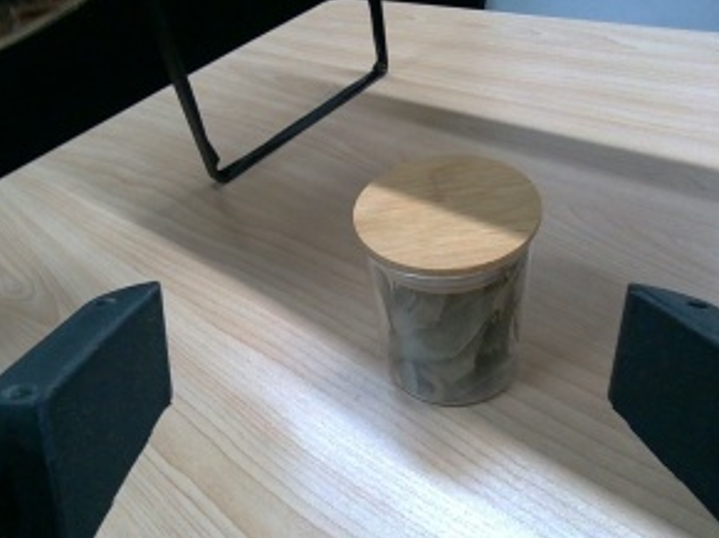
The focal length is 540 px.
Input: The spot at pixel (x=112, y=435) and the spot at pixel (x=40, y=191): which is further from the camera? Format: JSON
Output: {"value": "spot at pixel (x=40, y=191)"}
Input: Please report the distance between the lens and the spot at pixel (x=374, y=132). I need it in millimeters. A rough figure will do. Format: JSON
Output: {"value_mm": 413}
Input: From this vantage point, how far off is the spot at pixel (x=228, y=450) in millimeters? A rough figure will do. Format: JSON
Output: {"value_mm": 232}
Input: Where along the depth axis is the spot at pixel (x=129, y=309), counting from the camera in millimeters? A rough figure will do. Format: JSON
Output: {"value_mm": 84}
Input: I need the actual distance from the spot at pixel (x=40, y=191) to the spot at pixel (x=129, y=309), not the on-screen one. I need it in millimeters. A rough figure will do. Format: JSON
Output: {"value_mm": 419}
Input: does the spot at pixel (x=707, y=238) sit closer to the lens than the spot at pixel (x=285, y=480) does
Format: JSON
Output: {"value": false}
